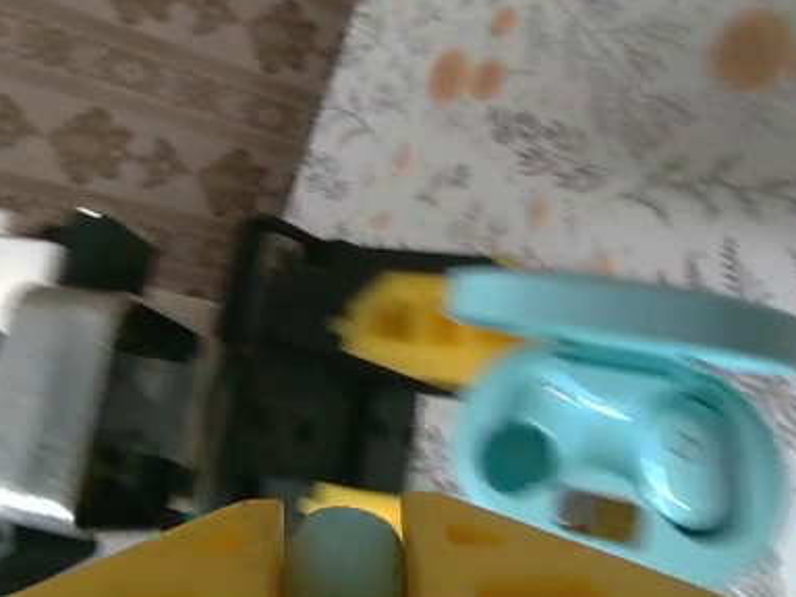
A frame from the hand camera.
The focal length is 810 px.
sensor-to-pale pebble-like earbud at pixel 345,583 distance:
8 cm.
